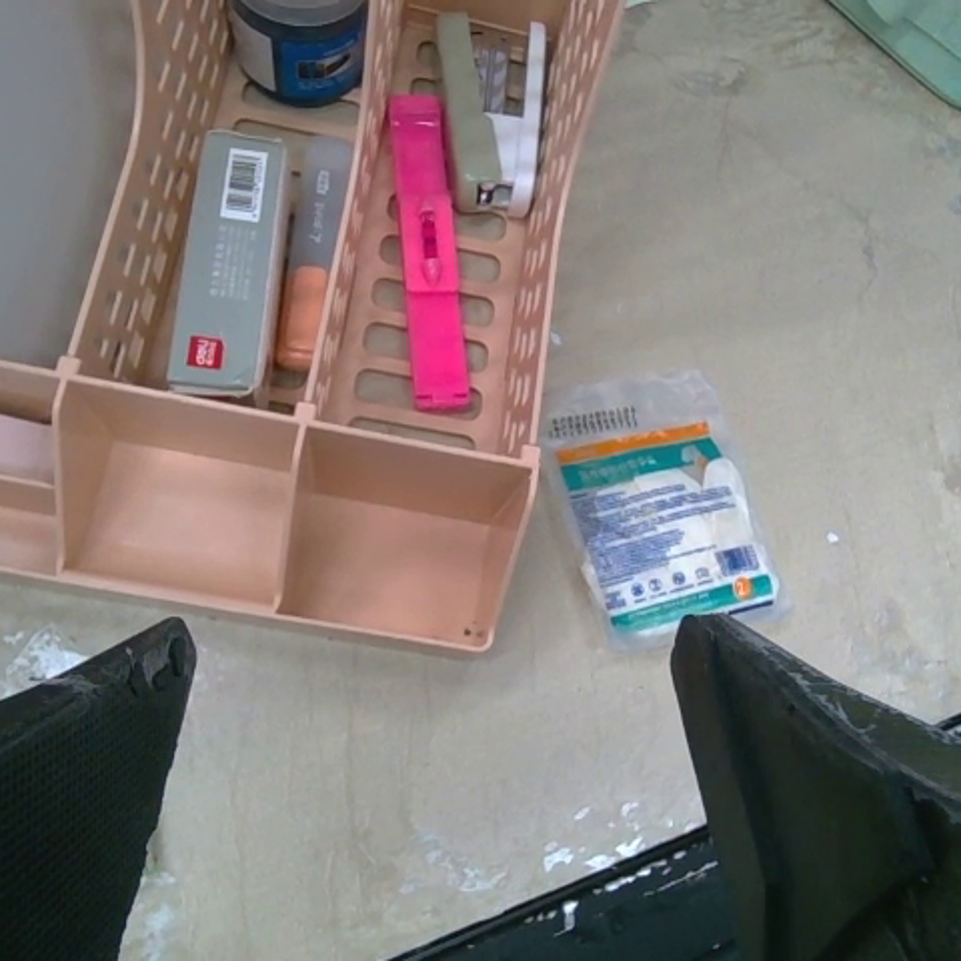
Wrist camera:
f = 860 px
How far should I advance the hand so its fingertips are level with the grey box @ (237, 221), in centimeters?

It's 22.7 centimeters.

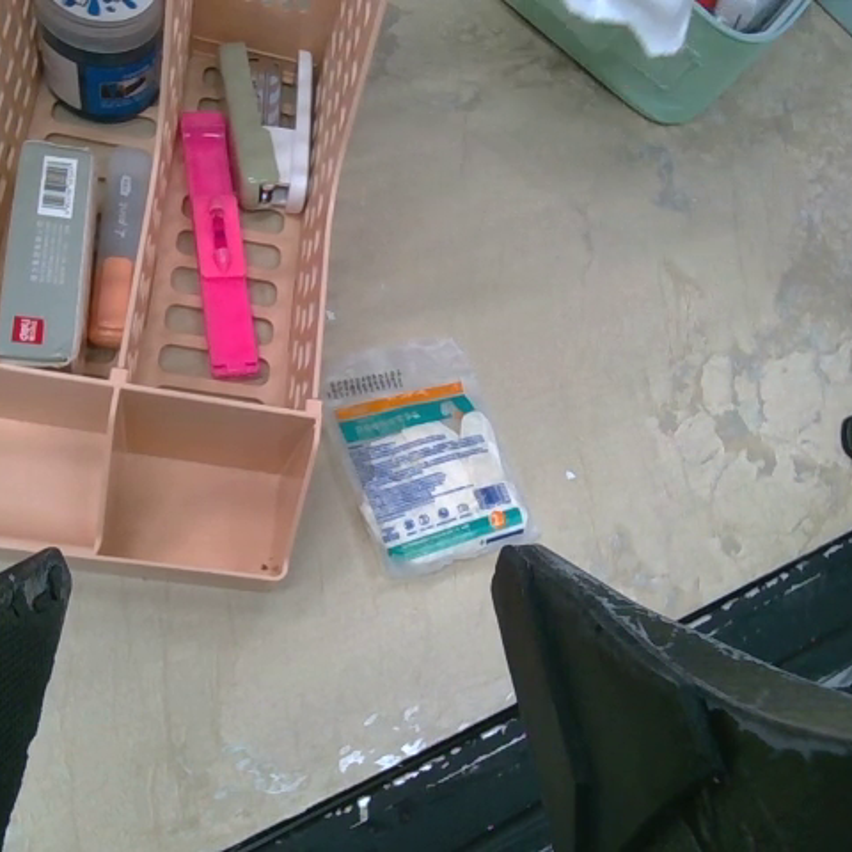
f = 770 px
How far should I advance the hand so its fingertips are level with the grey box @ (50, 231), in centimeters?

It's 21.8 centimeters.

